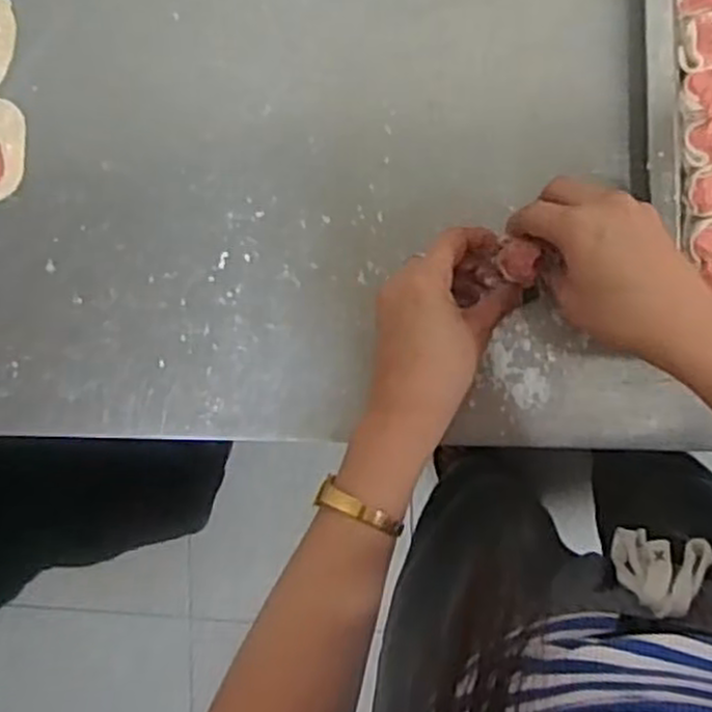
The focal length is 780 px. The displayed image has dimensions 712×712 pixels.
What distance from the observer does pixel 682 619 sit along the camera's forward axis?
1.297 ft

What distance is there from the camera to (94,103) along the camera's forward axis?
537 mm

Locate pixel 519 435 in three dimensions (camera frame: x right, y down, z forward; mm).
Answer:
(103, 49, 505)

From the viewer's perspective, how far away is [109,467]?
39.66 inches

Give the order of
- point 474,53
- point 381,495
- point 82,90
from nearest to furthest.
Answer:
1. point 381,495
2. point 474,53
3. point 82,90

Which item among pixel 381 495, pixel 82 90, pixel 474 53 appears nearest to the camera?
pixel 381 495

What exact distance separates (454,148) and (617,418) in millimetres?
196

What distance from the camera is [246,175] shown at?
520 millimetres

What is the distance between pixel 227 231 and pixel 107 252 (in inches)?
3.64

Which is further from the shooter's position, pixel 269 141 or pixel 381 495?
pixel 269 141

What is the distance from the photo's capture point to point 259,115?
51.4 centimetres

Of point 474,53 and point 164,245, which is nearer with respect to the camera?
point 474,53

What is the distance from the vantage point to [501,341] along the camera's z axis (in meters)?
0.502

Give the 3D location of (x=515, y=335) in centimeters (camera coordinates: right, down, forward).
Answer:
(10.0, -1.4, 50.1)

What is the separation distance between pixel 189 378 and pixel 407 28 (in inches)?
10.79

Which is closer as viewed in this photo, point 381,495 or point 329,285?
point 381,495

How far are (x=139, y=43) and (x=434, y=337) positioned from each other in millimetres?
298

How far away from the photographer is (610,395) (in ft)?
1.620

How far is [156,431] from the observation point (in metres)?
0.544

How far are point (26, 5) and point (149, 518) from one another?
0.772 metres

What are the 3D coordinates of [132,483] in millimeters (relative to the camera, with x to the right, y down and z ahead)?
(-307, 172, 1068)

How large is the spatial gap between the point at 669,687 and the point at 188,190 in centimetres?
39.8

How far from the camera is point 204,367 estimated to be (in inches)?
21.07
